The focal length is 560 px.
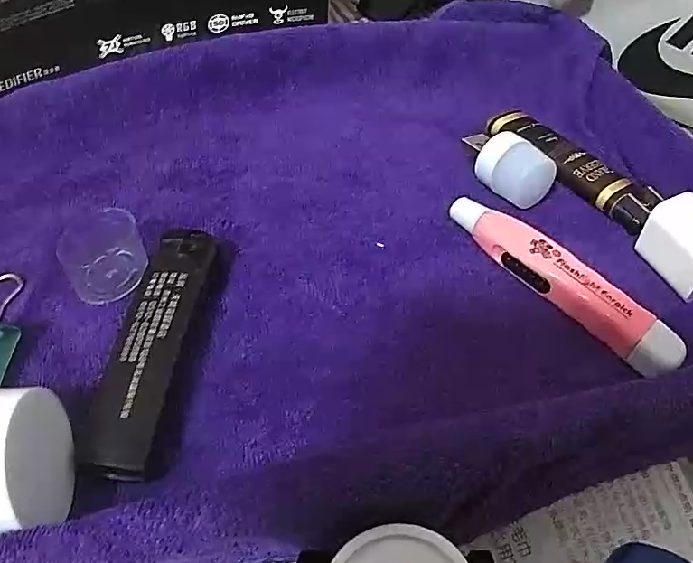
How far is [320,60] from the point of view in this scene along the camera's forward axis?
9.40 inches

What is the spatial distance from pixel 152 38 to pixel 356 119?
0.151 meters

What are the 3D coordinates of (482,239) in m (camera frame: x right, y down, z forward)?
(0.043, -0.015, 0.177)

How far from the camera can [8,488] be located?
9.4 centimetres

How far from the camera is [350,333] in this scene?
157 mm

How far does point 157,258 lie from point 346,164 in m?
0.083

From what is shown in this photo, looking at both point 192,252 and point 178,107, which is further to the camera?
point 178,107

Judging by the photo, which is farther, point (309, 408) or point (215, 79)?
point (215, 79)

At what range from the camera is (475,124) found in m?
0.237

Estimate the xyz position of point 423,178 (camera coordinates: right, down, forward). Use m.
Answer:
(0.028, -0.040, 0.208)

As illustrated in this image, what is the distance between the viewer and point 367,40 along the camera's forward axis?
0.240 m

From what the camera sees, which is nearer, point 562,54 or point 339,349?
point 339,349

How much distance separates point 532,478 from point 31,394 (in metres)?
0.113

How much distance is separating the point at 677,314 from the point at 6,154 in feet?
0.897

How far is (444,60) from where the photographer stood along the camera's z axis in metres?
0.248

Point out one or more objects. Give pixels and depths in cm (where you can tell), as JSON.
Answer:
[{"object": "black stick", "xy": [154, 355], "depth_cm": 13.9}, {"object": "pink pen", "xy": [570, 287], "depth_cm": 15.9}, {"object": "dark tube", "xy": [570, 170], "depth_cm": 20.5}, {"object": "pale blue cap", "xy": [516, 170], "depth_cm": 18.8}, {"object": "white charger", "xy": [689, 244], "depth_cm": 16.0}, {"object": "clear cup", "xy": [105, 256]}]

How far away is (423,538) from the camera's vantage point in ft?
0.305

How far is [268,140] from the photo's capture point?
22.4 cm
